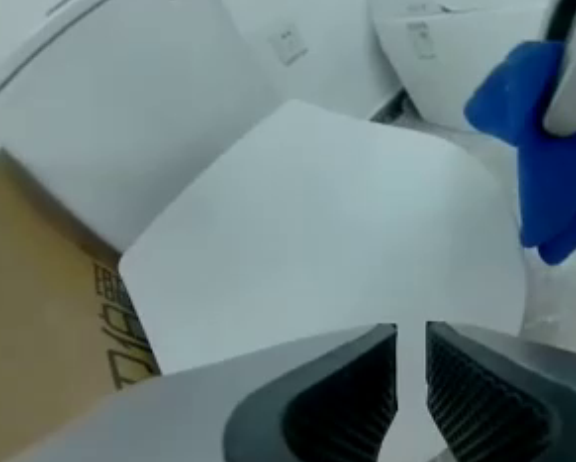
(1) Please tell me the depth of the cloth at column 565, row 149 as seen from the camera. Measure in inches. Round it.
Solution: 4
(2) Please tell me the depth of the lid at column 317, row 238 as seen from the camera. Measure in inches. Round it.
Solution: 12
(3) Measure the straight-line distance from the lid at column 317, row 238 to the cloth at column 565, row 149. Measure in inches. Round it.
Solution: 9
(4) Tell me if the surface at column 369, row 213 is nearer to the camera than 28 inches.
Solution: yep
